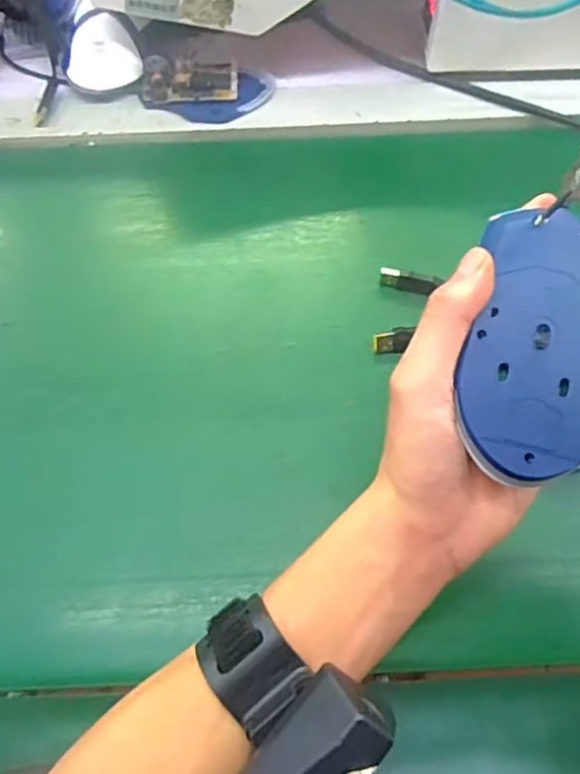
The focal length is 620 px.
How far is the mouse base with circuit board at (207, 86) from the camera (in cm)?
52.2
